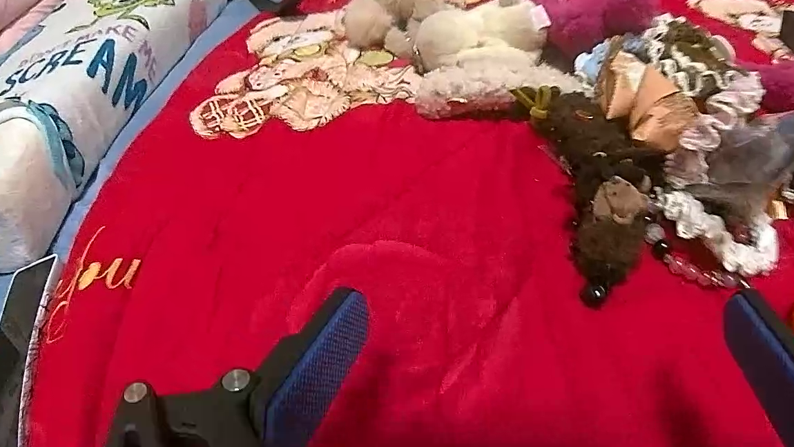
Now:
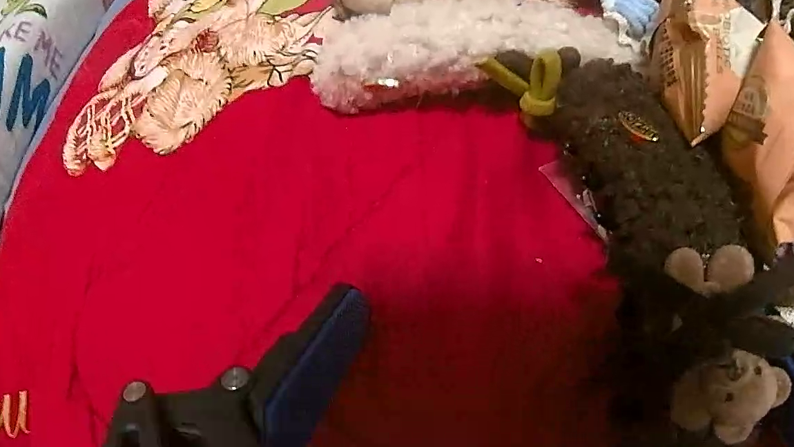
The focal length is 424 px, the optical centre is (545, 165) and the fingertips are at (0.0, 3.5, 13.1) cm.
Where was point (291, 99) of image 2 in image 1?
[395, 110]
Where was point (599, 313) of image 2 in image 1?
[566, 204]
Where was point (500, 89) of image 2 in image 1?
[520, 106]
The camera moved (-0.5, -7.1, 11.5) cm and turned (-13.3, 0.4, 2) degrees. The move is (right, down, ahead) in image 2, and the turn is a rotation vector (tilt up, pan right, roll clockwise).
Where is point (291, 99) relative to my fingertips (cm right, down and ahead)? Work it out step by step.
Same point in image 1: (395, 110)
Lens distortion: too large to triangulate
Estimated depth ~ 14.7 cm
Right of the camera ~ -10.2 cm
Down from the camera ~ -2.6 cm
From the fingertips = (right, down, depth) - fingertips = (-10.2, -2.6, 14.7) - (0.0, 3.5, 13.1) = (-10.2, -6.1, 1.6) cm
Between the fingers? no
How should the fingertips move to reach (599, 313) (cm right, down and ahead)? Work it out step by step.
Same point in image 1: (566, 204)
Lens distortion: small
Corrected for the turn = (566, 204) rotated by (13.3, -0.4, -2) degrees = (563, 104)
Shift in y = 104 - 313 = -209 px
Pixels from centre = 104 - 165 = -61 px
Depth = (focal length * move down - pixels from centre * move ahead) / shift = (424 * (-7.1) - (-61) * 11.5) / (-209) = (-3010.4 - (-701.5)) / (-209) = -2308.9 / (-209) = 11.0 cm
Right of the camera ~ 1.5 cm
Down from the camera ~ 4.1 cm
From the fingertips = (right, down, depth) - fingertips = (1.5, 4.1, 11.0) - (0.0, 3.5, 13.1) = (1.5, 0.6, -2.1) cm
Between the fingers? yes
